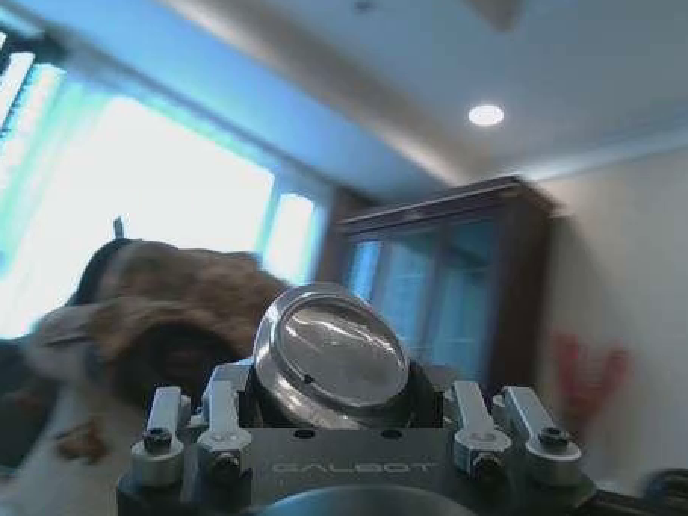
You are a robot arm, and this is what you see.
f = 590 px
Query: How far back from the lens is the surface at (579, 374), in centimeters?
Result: 296 cm
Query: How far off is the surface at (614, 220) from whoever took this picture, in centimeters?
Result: 334 cm
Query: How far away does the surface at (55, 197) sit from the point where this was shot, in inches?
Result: 139 in
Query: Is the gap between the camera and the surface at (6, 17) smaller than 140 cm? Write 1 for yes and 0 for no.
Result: 0
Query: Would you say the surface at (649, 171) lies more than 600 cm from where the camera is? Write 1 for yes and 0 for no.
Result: 0
